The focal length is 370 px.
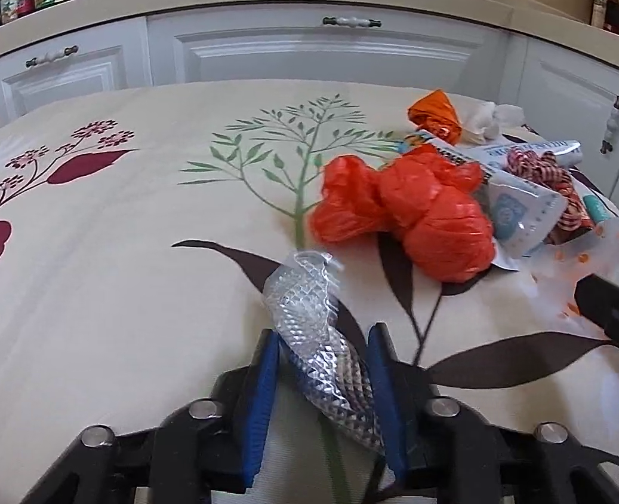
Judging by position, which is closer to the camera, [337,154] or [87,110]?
[337,154]

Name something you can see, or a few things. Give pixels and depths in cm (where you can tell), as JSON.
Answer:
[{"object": "red-and-white striped wrapper", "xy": [554, 182]}, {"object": "silvery embossed foil wrapper", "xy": [327, 362], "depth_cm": 11.4}, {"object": "crumpled orange plastic bag", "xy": [407, 218], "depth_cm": 15.2}, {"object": "floral tablecloth", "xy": [90, 230], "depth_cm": 19.1}]

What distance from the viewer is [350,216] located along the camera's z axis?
0.556 feet

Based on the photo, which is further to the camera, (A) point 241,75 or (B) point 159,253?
(A) point 241,75

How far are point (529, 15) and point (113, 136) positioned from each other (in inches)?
33.24

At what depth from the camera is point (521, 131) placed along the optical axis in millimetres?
358

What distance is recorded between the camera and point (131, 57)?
1.841ft

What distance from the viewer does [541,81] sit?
638mm

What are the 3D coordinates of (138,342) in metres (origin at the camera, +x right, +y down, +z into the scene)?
(-0.068, 0.036, 0.132)

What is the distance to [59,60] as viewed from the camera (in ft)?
1.674

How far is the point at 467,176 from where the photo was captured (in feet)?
0.516

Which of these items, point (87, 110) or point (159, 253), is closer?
point (159, 253)

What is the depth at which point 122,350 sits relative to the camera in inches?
5.05

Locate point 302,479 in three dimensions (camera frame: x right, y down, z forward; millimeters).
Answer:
(-3, 68, 94)

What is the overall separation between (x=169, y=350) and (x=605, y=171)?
2.511 ft

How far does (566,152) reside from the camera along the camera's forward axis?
0.821 feet

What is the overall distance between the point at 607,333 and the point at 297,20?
70.2 centimetres

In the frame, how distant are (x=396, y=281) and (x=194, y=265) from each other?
3.76 inches
